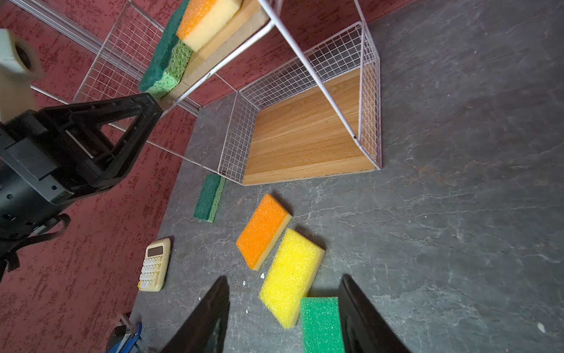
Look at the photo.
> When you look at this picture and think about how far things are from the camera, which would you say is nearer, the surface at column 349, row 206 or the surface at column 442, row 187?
the surface at column 442, row 187
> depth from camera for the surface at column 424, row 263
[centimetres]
24.3 centimeters
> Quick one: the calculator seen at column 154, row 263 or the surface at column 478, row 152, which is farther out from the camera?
the calculator seen at column 154, row 263
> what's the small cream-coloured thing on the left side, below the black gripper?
It's a calculator.
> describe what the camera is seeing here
A wrist camera view of a dark grey surface with colourful sponges, a calculator and a white wire rack with wooden shelves, plus a black robot gripper at the left and dark gripper fingers along the bottom edge.
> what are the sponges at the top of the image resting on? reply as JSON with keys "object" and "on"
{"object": "sponges", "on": "upper shelf of the wire rack"}
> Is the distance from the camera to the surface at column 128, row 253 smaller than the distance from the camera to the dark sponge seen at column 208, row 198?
nope
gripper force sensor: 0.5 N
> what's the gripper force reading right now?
0.5 N
